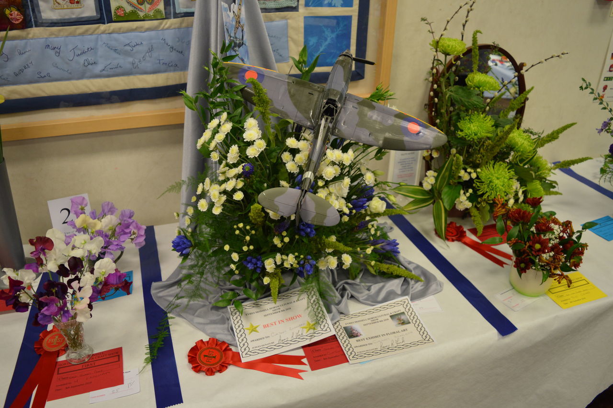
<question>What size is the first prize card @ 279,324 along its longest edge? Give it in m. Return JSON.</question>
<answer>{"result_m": 0.2}</answer>
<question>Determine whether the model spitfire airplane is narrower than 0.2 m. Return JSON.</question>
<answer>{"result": false}</answer>
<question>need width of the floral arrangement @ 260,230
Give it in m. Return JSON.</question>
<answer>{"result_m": 0.6}</answer>
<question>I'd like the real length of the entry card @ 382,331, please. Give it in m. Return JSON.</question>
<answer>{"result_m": 0.2}</answer>
